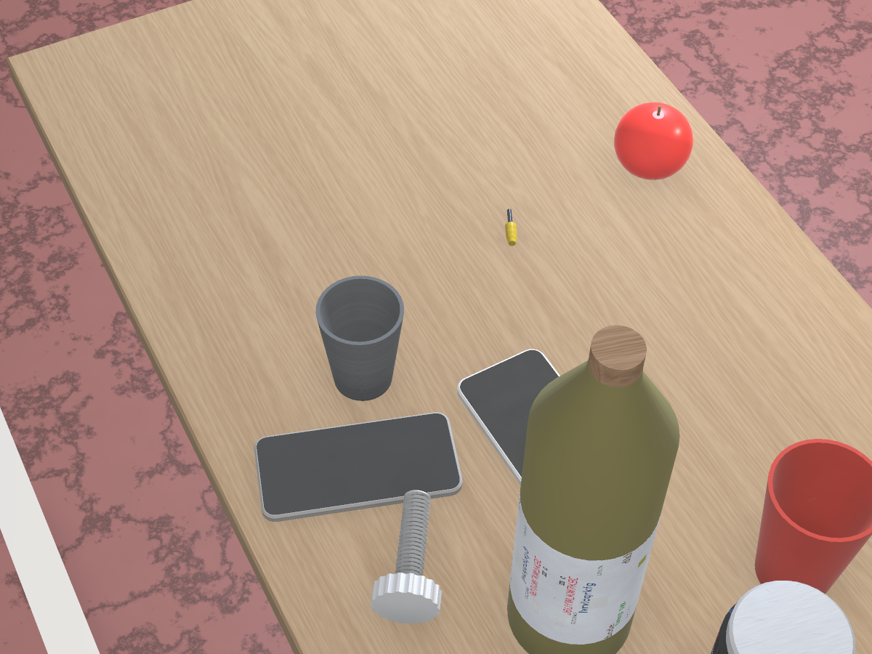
How far back from the lens is the cup at column 360, row 321?

113.4 cm

How far back from the lens is the phone at column 355, row 466?

109.1 cm

How far back from the lens is the bolt at column 408, row 581?

98.9 cm

How far back from the lens is the spot at pixel column 267, row 142?

130.8 cm

